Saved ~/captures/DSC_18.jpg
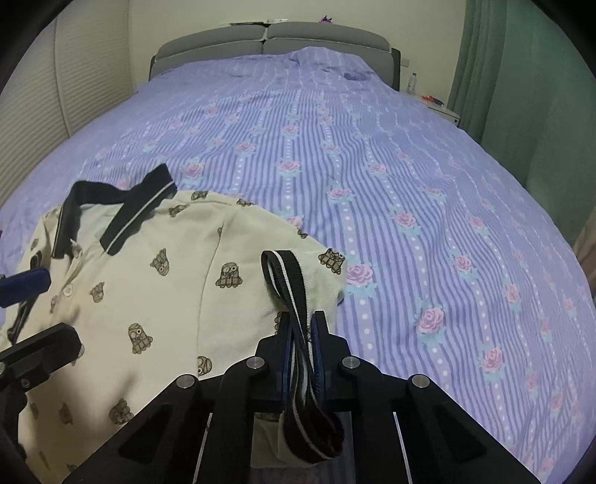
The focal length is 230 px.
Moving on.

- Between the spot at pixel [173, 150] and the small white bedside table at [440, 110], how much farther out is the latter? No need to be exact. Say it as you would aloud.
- One thousand six millimetres.
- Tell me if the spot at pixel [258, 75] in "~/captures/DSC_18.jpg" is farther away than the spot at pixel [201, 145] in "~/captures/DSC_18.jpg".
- Yes.
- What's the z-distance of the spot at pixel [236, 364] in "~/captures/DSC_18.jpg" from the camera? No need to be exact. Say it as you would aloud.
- Seventy-four millimetres.
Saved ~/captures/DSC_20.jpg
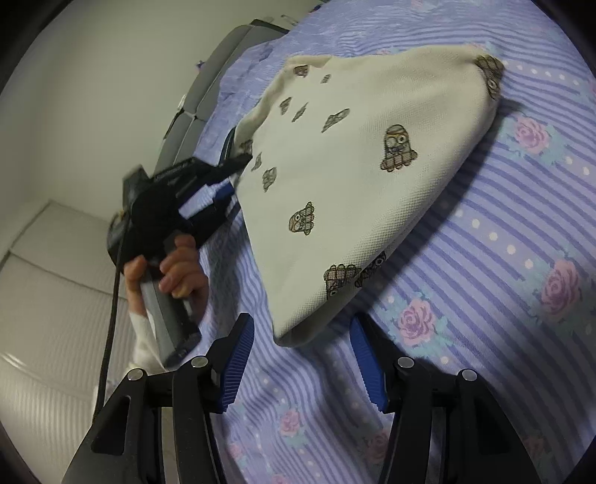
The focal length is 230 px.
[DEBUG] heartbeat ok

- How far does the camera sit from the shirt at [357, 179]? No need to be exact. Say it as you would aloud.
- One hundred three millimetres.
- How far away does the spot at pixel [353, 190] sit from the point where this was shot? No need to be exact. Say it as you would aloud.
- One hundred four millimetres.
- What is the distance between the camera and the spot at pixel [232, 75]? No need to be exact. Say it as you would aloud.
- Nine hundred twenty millimetres.
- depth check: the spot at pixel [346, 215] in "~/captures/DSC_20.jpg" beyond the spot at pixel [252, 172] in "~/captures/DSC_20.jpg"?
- No.
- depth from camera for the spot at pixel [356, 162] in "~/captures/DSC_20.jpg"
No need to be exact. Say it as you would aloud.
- One hundred six millimetres.
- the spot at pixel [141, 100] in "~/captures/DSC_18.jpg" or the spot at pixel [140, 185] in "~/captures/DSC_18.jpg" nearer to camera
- The spot at pixel [140, 185] in "~/captures/DSC_18.jpg".
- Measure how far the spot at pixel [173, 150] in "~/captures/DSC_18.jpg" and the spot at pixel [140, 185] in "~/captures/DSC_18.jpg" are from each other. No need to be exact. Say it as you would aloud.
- Ninety-eight millimetres.
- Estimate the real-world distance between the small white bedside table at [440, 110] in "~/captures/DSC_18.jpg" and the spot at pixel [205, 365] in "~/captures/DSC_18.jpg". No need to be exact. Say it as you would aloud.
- One thousand nine hundred eighty-five millimetres.
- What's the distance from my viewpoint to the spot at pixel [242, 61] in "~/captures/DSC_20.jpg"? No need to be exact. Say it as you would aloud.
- Eight hundred seventy millimetres.
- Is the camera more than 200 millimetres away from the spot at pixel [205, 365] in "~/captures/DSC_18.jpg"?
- No.
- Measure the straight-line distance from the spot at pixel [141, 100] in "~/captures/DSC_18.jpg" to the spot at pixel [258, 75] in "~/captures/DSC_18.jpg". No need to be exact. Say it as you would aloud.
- Four hundred eighty-two millimetres.
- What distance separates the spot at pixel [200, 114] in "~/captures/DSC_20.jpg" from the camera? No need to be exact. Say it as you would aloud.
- One thousand three hundred fifty-two millimetres.
